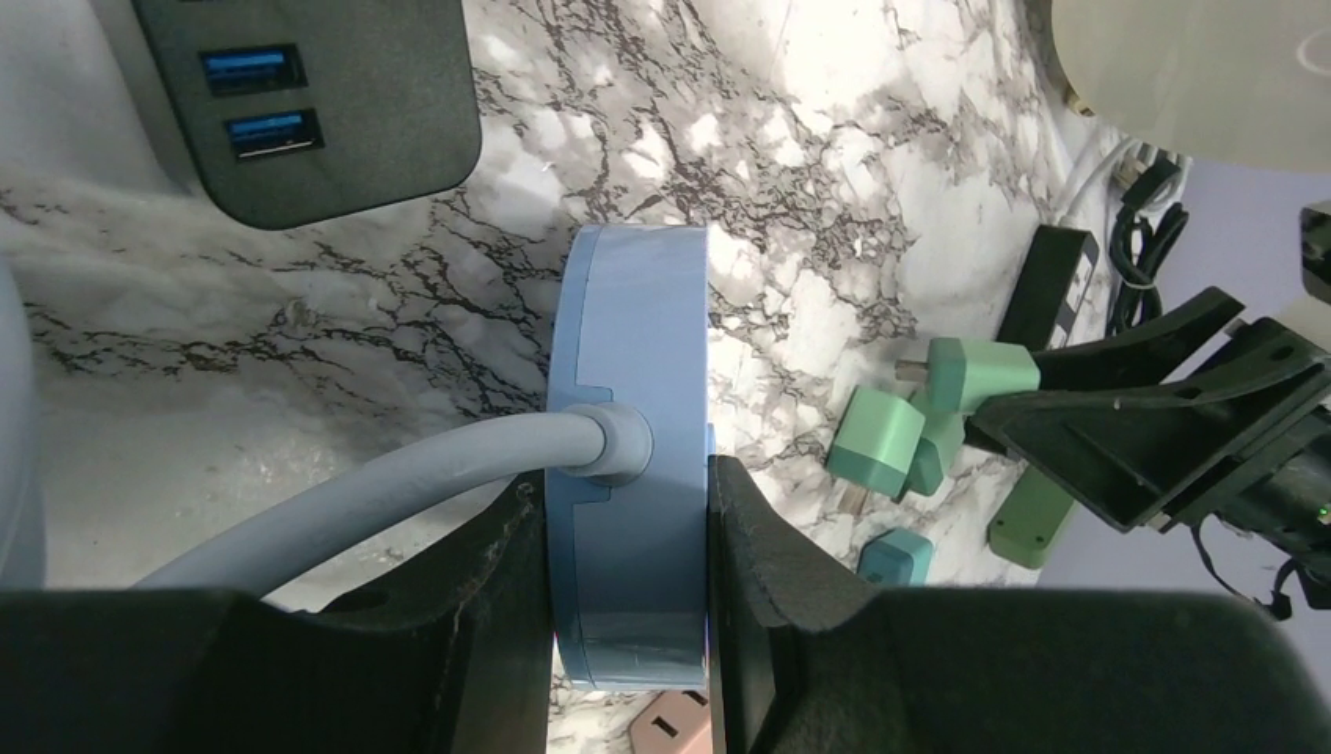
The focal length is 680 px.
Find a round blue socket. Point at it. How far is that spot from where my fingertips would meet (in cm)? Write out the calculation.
Where the fingertips would meet: pixel (638, 471), depth ≈ 14.9 cm
Round blue socket: pixel (625, 530), depth ≈ 11.5 cm
Ahead = object depth − fingertip depth = 11.5 − 14.9 = -3.4 cm
Right of the fingertips ≈ -0.1 cm
Down from the fingertips ≈ 0.6 cm
Straight-line distance = √(ahead² + right² + down²) = √((-3.4)² + (-0.1)² + 0.6²) = 3.5 cm
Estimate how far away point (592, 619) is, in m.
0.120
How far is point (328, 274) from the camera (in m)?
0.148
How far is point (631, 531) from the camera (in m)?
0.115
